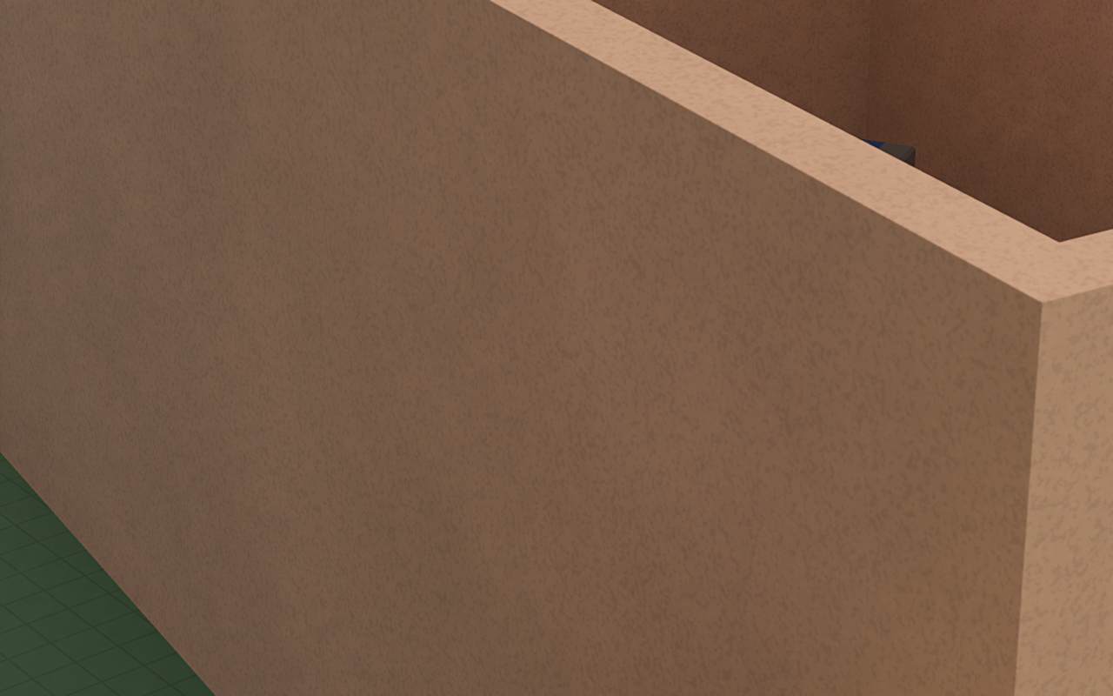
Which is farther away in this picture, the surface at (x=649, y=23) or the surface at (x=389, y=291)?
Answer:
surface at (x=649, y=23)
What's the camera's distance to the surface at (x=367, y=315) (meters)? Just the number.
Answer:
0.44
Where along the depth axis is the surface at (x=684, y=273), counting from the camera (meters)? Just the number.
Answer:
0.35
camera to the surface at (x=366, y=581) distance pls
[meters] Just the number.
Answer:
0.46
Which of the surface at (x=936, y=321) or the surface at (x=538, y=446) is the shorter distance from the camera?
Answer:
surface at (x=936, y=321)
